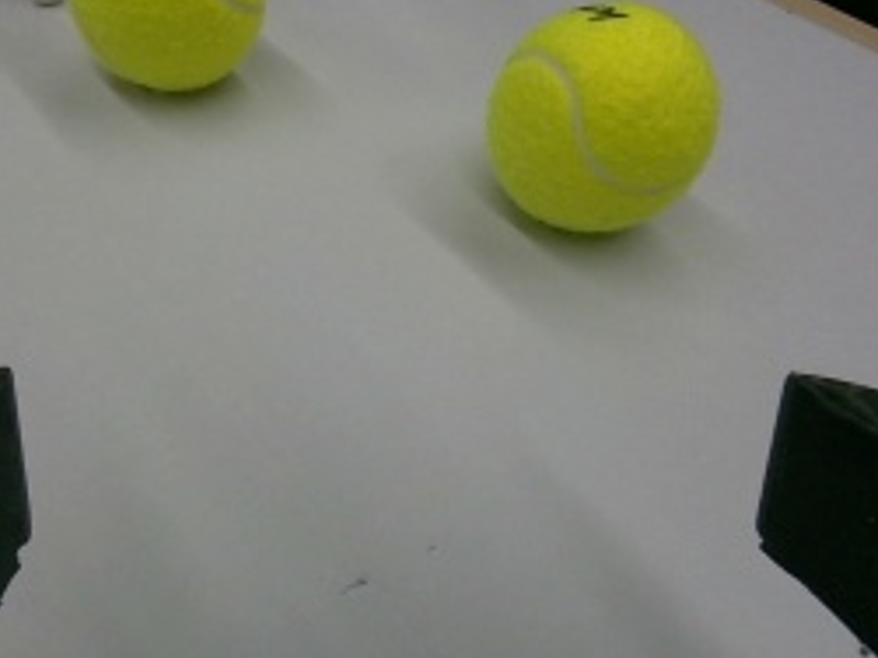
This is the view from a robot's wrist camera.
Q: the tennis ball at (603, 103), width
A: 6 cm
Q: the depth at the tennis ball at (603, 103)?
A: 20 cm
